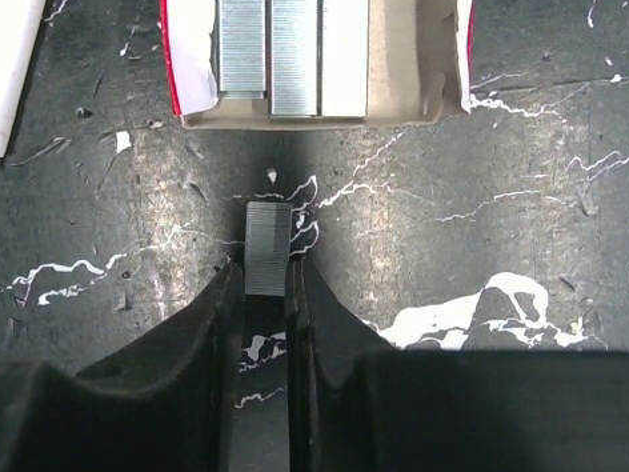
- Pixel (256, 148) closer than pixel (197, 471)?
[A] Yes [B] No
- B
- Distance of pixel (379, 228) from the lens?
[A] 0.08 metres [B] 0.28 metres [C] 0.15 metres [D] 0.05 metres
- C
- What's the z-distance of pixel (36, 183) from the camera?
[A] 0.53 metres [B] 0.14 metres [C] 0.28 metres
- B
